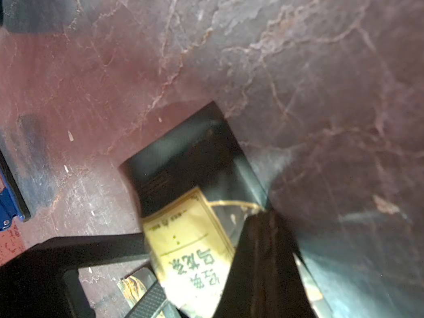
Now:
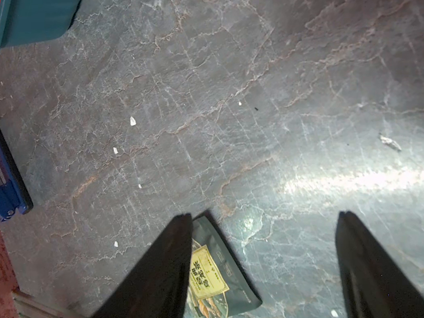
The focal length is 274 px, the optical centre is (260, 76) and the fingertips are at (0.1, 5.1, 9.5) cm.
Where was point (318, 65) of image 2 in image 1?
[249, 55]
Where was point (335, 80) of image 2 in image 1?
[281, 82]
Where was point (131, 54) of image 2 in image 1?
[50, 51]
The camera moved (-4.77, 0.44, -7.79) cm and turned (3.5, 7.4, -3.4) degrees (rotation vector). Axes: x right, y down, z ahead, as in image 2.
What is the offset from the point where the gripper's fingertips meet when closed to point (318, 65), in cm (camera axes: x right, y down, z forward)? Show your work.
Same point in image 1: (249, 55)
Lens distortion: small
Without the rotation = (249, 55) rotated by (-3.5, -7.4, 3.4) degrees = (214, 70)
Parallax in x = 214 - 318 = -104 px
Pixels from centre = 214 - 260 = -46 px
Depth = (focal length × move right - pixels from centre × move ahead) / parallax = (274 × (-4.77) - (-46) × (-7.79)) / (-104) = (-1306.98 - 358.34) / (-104) = -1665.32 / (-104) = 16.0 cm
Right of the camera = (x - centre x) × depth / focal length = (318 - 260) × 16.0 / 274 = 3.4 cm
Down from the camera = (y - centre y) × depth / focal length = (65 - 76) × 16.0 / 274 = -0.6 cm
From the fingertips = (right, down, depth) - fingertips = (3.4, -0.6, 16.0) - (0.1, 5.1, 9.5) = (3.3, -5.7, 6.5) cm
If I closed now, would that point be between the fingertips? no
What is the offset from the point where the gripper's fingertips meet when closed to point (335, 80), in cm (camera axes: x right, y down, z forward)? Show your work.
Same point in image 1: (281, 82)
Lens distortion: small
Without the rotation = (281, 82) rotated by (-3.5, -7.4, 3.4) degrees = (245, 99)
Parallax in x = 245 - 335 = -90 px
Pixels from centre = 245 - 260 = -15 px
Depth = (focal length × move right - pixels from centre × move ahead) / parallax = (274 × (-4.77) - (-15) × (-7.79)) / (-90) = (-1306.98 - 116.85) / (-90) = -1423.83 / (-90) = 15.8 cm
Right of the camera = (x - centre x) × depth / focal length = (335 - 260) × 15.8 / 274 = 4.3 cm
Down from the camera = (y - centre y) × depth / focal length = (80 - 76) × 15.8 / 274 = 0.2 cm
From the fingertips = (right, down, depth) - fingertips = (4.3, 0.2, 15.8) - (0.1, 5.1, 9.5) = (4.2, -4.9, 6.3) cm
If I closed now, would that point be between the fingertips? no
